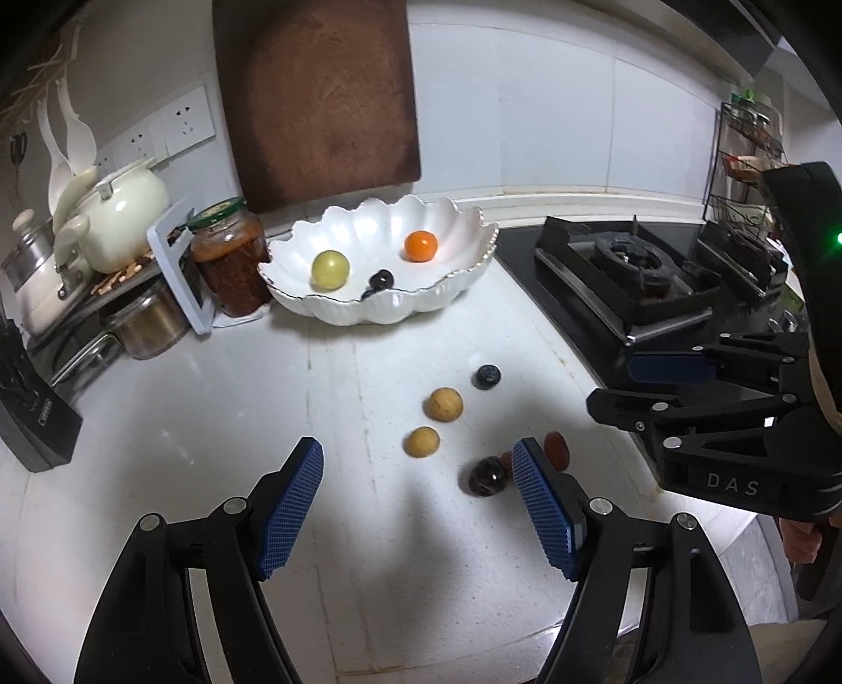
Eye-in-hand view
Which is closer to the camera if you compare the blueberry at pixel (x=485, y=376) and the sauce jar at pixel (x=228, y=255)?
The blueberry
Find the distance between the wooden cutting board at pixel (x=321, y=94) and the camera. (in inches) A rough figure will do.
Around 12 in
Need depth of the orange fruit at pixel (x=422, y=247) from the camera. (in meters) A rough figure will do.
Around 0.40 m
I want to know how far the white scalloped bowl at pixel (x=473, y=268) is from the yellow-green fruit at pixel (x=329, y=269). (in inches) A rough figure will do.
Around 6 in
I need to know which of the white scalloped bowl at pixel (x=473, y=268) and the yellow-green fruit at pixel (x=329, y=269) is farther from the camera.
The yellow-green fruit
